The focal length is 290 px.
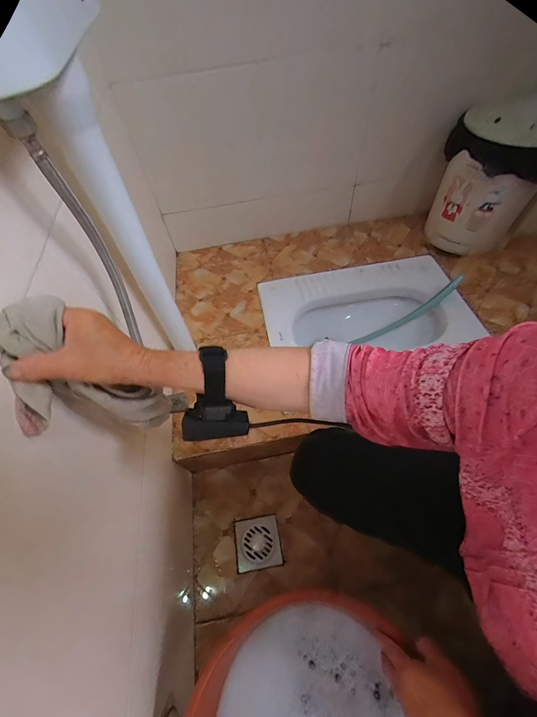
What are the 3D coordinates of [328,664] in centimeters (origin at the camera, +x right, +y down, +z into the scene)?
(9.2, 47.1, 44.5)

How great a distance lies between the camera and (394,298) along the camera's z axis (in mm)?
859

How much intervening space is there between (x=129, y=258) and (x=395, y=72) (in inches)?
20.63

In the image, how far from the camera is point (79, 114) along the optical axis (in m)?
0.324

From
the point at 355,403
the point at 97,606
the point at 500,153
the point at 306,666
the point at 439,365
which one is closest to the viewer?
the point at 439,365

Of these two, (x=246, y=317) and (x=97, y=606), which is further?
(x=246, y=317)

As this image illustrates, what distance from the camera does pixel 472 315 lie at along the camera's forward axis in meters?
0.813

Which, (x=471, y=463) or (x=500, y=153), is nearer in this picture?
(x=471, y=463)

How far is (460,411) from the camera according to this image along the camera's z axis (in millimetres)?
206

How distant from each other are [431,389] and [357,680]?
508 mm

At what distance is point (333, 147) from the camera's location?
780 mm

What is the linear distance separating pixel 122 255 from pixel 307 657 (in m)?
0.708

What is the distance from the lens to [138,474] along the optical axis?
1.527 feet

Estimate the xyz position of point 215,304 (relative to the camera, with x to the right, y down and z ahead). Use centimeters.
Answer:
(-15.9, -16.1, 86.5)

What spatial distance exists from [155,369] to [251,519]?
561mm

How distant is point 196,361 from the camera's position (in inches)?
11.51

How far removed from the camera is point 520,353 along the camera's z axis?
18.5cm

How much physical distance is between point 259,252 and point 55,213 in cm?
68.2

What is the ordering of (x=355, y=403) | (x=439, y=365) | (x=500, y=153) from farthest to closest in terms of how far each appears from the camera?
1. (x=500, y=153)
2. (x=355, y=403)
3. (x=439, y=365)

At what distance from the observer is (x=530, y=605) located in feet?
0.750

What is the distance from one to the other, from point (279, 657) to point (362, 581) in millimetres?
256

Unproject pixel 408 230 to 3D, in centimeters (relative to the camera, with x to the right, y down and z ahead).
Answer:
(46.0, -42.2, 95.2)

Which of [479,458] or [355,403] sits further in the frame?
[355,403]
